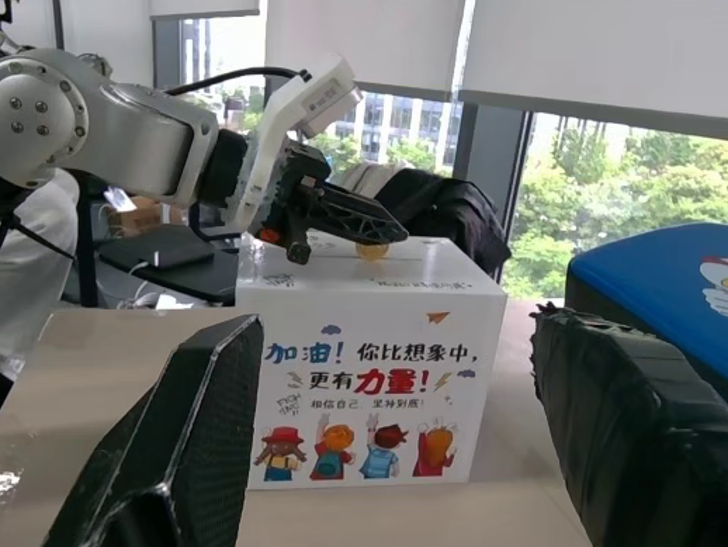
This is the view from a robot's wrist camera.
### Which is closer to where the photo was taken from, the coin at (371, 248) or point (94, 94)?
Going with point (94, 94).

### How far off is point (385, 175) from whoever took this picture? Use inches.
41 inches from the camera.

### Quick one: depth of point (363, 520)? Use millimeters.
Approximately 353 millimeters.

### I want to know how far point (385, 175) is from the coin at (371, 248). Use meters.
Straight line: 0.68 meters.

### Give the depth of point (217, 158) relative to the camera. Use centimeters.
Its depth is about 32 centimeters.

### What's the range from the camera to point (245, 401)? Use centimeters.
The camera is 9 centimeters from point (245, 401).

